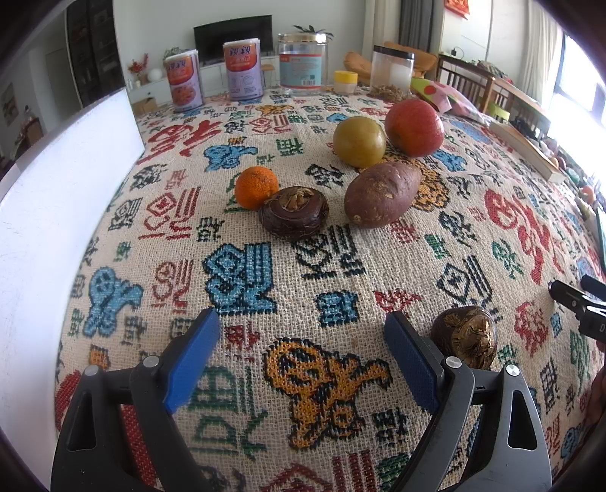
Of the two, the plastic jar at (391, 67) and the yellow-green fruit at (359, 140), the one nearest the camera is the yellow-green fruit.
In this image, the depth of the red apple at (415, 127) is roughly 0.186 m.
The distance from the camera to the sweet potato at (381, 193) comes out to 0.131 m.
